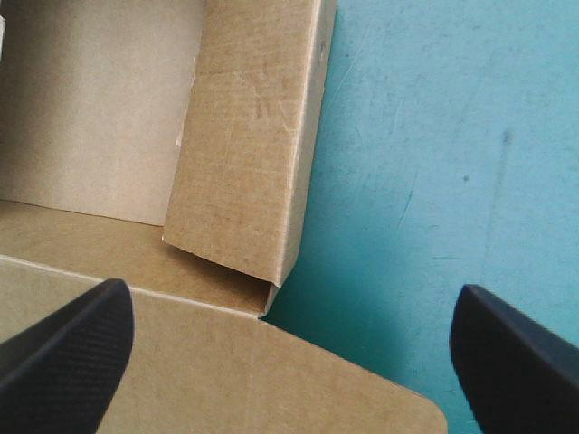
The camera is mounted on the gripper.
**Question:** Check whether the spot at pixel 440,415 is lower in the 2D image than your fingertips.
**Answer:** yes

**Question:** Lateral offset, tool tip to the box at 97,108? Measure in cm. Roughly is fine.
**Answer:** 14 to the left

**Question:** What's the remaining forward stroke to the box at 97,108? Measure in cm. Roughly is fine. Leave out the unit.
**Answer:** 23

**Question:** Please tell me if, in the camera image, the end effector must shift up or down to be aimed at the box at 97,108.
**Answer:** up

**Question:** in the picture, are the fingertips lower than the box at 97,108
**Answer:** yes

